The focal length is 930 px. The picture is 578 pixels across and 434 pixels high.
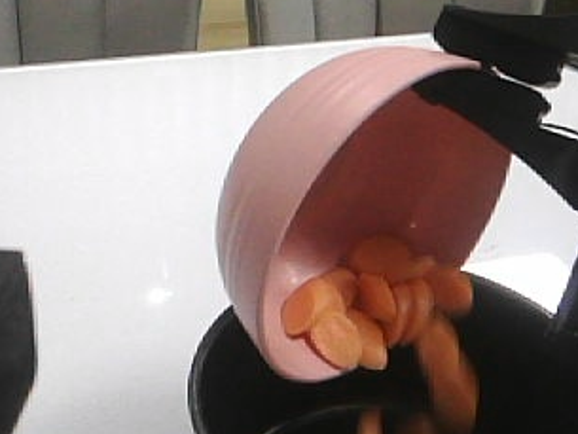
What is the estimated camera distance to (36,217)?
0.65 m

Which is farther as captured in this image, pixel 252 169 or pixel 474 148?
pixel 474 148

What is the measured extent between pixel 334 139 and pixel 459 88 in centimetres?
5.6

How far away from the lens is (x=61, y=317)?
552 mm

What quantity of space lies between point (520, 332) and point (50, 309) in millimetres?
277

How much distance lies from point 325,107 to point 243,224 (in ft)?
0.15

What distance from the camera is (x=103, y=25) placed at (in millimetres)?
1306

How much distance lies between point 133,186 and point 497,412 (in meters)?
0.34

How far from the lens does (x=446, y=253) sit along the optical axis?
15.66 inches

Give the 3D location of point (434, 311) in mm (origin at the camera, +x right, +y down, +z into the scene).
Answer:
(60, 38, 386)

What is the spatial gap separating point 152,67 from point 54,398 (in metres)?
0.44

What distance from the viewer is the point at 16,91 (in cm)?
81.6

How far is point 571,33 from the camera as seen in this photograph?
295mm

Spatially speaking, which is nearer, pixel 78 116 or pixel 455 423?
pixel 455 423

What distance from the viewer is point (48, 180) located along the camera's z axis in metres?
0.69

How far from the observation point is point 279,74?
86.3 cm

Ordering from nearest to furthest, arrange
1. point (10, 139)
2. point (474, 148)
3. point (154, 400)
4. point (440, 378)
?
point (474, 148) < point (440, 378) < point (154, 400) < point (10, 139)

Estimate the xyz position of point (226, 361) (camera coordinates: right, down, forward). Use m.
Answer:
(-0.027, 0.062, 0.416)

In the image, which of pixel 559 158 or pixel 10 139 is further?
pixel 10 139

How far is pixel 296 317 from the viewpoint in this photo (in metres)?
0.35

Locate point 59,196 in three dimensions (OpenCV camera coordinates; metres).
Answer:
(-0.163, -0.015, 0.669)

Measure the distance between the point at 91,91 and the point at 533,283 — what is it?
1.405 feet

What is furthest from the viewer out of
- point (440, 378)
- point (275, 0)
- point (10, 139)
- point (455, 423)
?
point (275, 0)
